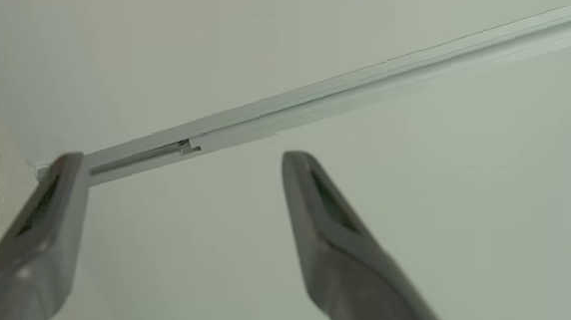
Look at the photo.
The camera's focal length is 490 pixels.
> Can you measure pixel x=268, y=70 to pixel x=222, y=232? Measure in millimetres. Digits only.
327
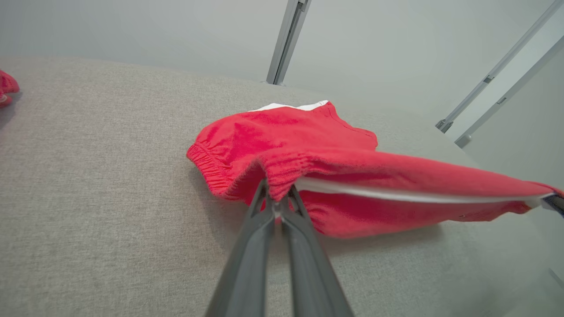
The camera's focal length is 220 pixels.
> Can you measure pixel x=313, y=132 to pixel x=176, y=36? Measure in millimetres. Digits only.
521
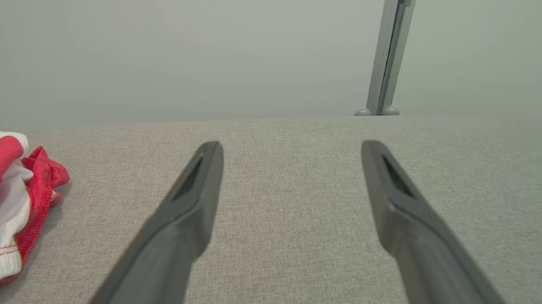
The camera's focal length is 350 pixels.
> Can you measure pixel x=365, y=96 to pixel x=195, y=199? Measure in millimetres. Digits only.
729
